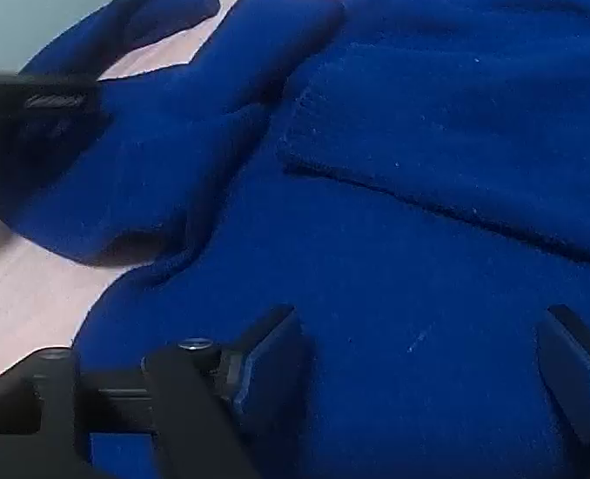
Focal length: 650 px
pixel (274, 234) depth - 0.214m
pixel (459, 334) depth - 0.159m
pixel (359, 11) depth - 0.272m
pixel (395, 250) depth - 0.186m
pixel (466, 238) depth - 0.178m
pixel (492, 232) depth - 0.176m
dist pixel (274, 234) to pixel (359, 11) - 0.119m
